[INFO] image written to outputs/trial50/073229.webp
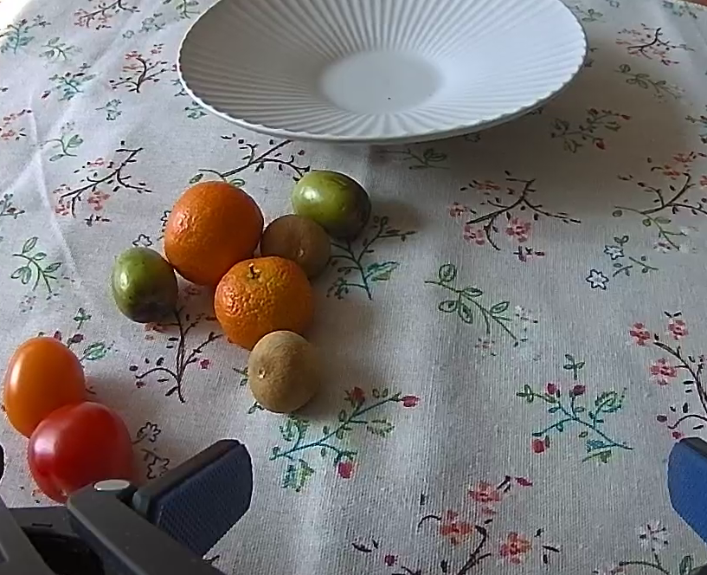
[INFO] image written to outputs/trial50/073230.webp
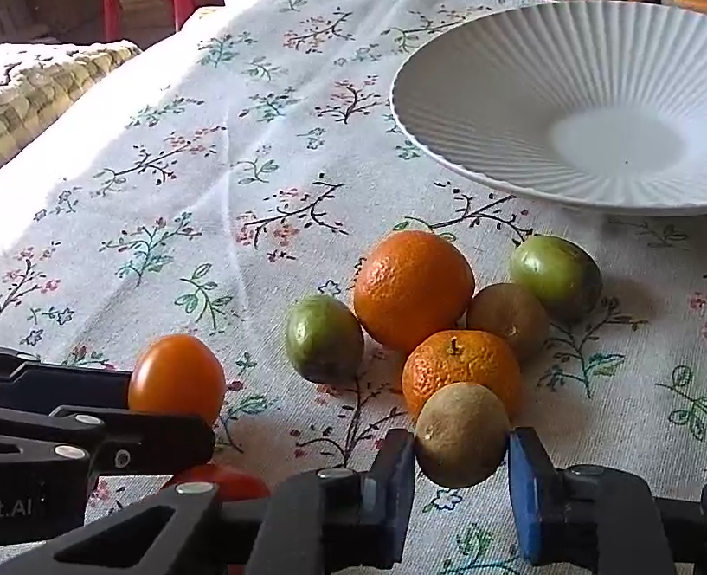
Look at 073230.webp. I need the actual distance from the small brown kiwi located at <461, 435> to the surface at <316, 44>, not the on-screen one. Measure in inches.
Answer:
about 14.5 in
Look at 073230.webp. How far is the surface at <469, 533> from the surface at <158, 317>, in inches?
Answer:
about 6.2 in
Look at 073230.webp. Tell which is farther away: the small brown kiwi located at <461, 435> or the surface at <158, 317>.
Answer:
the surface at <158, 317>
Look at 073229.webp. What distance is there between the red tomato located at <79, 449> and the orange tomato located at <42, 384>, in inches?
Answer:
about 1.3 in
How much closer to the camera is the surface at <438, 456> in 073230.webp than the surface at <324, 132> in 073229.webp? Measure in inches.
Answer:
5.4 in
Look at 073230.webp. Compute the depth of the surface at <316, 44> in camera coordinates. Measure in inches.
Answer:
about 17.2 in
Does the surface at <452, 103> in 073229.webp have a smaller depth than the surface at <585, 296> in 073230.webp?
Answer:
no
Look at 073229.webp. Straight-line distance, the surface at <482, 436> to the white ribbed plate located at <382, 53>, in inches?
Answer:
about 9.5 in
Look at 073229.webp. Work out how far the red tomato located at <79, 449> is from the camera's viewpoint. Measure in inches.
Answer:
about 7.4 in
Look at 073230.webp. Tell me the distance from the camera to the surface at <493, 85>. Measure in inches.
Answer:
about 12.2 in
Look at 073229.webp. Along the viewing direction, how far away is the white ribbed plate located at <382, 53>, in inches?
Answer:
about 14.1 in
